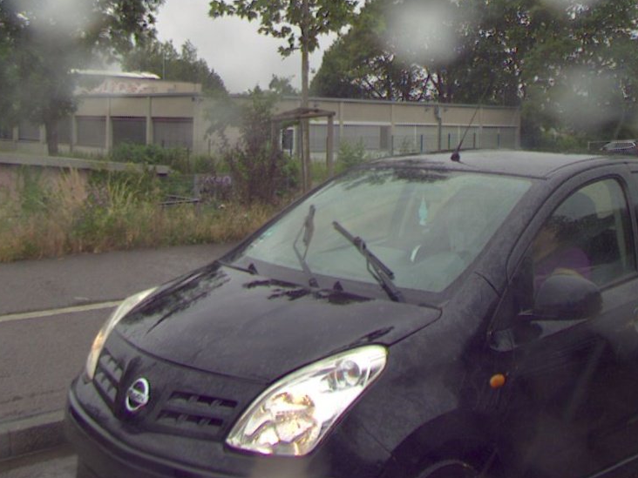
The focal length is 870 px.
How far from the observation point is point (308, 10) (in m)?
13.6

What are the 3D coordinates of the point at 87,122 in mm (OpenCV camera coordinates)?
(-15223, -7369, 55726)

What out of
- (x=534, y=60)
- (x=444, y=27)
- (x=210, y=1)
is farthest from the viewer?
(x=444, y=27)

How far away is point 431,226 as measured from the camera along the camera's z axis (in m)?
4.63

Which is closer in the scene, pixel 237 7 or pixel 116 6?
pixel 237 7

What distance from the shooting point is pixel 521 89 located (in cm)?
7290

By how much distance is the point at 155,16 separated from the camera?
123ft

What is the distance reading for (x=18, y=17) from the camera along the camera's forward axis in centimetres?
3176

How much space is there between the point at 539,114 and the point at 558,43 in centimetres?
501

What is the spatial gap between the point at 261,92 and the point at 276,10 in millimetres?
14888

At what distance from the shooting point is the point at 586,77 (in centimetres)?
6634

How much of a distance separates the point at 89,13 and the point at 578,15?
127 feet

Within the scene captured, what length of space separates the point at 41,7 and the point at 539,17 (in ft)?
152

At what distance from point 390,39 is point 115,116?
32383 millimetres

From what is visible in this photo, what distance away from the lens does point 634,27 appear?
67.8m

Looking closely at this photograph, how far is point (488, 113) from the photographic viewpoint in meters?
63.7

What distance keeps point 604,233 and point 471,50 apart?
7133 cm

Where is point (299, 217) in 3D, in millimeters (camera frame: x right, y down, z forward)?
(-94, -99, 3992)

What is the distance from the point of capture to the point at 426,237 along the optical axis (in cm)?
465

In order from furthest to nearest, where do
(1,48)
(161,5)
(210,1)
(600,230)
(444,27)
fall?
(444,27) → (161,5) → (1,48) → (210,1) → (600,230)

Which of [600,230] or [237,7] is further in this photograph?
[237,7]

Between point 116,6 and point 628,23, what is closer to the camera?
point 116,6

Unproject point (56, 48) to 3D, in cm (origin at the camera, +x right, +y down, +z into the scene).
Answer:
(-1079, -750, 3445)
